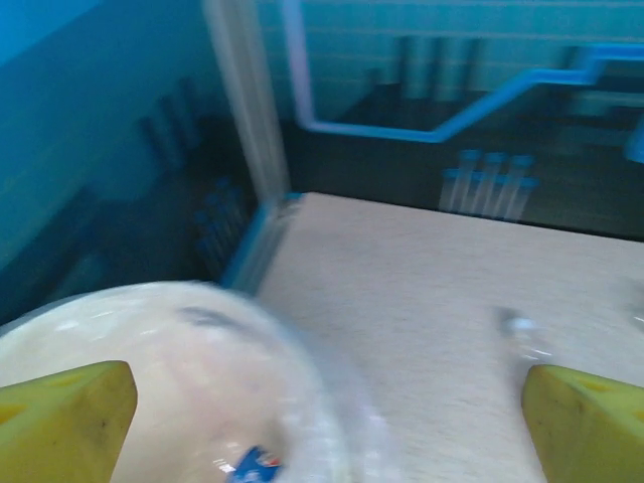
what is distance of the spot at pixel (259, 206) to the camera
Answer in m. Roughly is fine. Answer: 0.74 m.
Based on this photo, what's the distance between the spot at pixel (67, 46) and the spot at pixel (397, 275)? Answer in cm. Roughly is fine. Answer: 49 cm.
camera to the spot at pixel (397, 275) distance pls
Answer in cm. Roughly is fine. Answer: 61 cm.
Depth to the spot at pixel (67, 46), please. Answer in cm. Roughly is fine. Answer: 32 cm.
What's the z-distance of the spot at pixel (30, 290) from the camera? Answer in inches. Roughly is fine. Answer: 13 in.
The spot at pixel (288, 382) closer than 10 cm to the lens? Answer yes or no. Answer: No.
